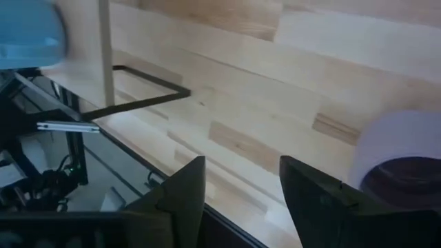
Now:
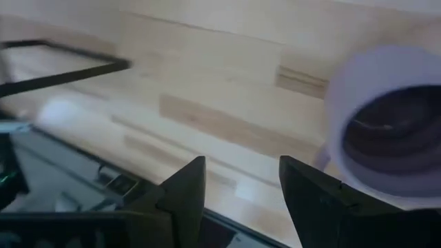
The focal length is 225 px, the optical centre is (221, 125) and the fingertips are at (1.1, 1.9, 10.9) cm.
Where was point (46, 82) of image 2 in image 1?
[129, 107]
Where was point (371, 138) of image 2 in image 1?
[395, 187]
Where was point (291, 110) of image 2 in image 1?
[325, 151]
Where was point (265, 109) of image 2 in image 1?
[301, 147]
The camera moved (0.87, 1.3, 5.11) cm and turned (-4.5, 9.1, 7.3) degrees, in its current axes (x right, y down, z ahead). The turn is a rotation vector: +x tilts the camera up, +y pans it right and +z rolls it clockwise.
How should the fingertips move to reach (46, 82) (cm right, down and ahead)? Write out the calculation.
In image 1: (129, 107)
Lens distortion: small, but the point shifts too little to triangulate reliably
Depth ≈ 22.5 cm
Right of the camera ≈ -17.8 cm
Down from the camera ≈ -4.3 cm
Offset = (right, down, depth) - fingertips = (-17.8, -4.3, 22.5) - (1.1, 1.9, 10.9) = (-18.9, -6.2, 11.6) cm
Would closing now pinch that exact spot? no
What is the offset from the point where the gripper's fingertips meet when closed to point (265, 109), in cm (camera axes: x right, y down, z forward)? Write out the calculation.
In image 1: (301, 147)
Lens distortion: small
Without the rotation = (301, 147) rotated by (4.5, -9.1, -7.3) degrees = (263, 121)
Shift in y = 121 - 109 = 12 px
Pixels from centre = 121 - 125 = -4 px
Depth = (focal length * move down - pixels from centre * move ahead) / shift = (225 * 1.3 - (-4) * 5.11) / 12 = (292.5 - (-20.44)) / 12 = 312.94 / 12 = 26.1 cm
Right of the camera = (x - centre x) * depth / focal length = (265 - 221) * 26.1 / 225 = 5.1 cm
Down from the camera = (y - centre y) * depth / focal length = (109 - 125) * 26.1 / 225 = -1.9 cm
Offset = (right, down, depth) - fingertips = (5.1, -1.9, 26.1) - (1.1, 1.9, 10.9) = (4.0, -3.8, 15.2) cm
Would closing now pinch that exact spot? no
